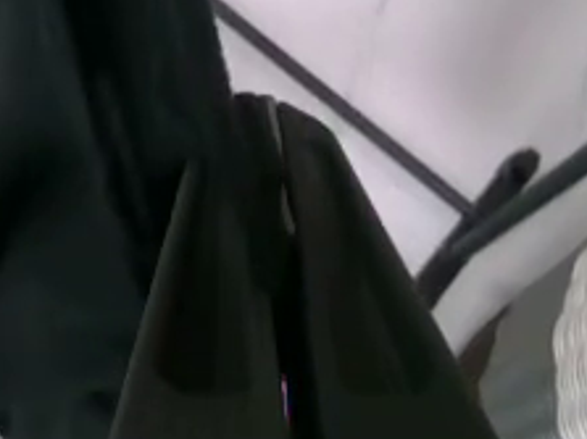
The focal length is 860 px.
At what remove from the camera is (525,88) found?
1.243 m

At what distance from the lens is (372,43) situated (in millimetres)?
1198

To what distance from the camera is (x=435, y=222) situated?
3.688 feet

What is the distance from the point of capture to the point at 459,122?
1191 millimetres

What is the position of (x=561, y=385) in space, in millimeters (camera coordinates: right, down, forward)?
(213, 132, 735)

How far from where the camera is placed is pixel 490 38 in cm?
125.9

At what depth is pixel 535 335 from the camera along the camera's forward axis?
2.606ft

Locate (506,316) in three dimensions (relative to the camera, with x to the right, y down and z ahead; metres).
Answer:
(0.205, 0.094, 0.885)

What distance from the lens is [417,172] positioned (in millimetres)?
1144

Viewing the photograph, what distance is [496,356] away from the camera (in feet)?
2.851

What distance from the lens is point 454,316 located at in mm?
1077
